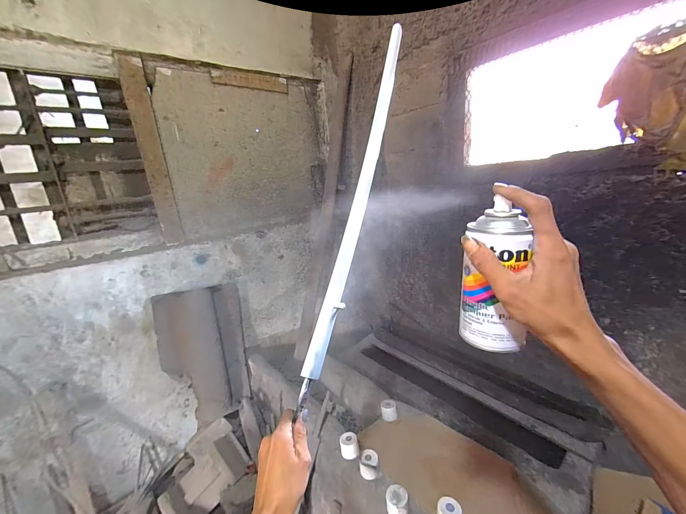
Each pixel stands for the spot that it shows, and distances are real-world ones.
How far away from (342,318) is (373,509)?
151.9 centimetres

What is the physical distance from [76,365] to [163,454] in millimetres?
678

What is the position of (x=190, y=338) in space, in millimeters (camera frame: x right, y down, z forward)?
(-784, 419, 1495)

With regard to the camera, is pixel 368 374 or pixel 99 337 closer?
pixel 99 337

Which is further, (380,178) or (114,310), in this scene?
(380,178)

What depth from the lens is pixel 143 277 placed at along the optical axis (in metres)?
1.394

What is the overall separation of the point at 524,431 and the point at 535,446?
93 mm

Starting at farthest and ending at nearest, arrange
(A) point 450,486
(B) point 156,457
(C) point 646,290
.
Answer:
(B) point 156,457
(C) point 646,290
(A) point 450,486

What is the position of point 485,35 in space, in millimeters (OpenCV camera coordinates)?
(598, -934, 1227)

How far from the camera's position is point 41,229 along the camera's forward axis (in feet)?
4.252

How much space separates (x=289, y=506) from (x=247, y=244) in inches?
59.28

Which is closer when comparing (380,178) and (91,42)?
(91,42)

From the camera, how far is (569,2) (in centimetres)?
103.8

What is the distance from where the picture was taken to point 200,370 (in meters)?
1.515

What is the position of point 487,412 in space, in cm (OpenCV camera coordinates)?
(71.8, 77.6, 145.1)

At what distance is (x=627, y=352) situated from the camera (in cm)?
115.0

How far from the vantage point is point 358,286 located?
7.423 ft

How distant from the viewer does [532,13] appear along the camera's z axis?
1.118 metres

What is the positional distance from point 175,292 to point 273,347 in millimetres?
730

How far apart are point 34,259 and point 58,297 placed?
0.573ft

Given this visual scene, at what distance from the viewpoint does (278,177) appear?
5.895 ft

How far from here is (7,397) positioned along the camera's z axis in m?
1.140

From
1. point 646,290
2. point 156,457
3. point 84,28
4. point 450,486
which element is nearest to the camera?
point 450,486
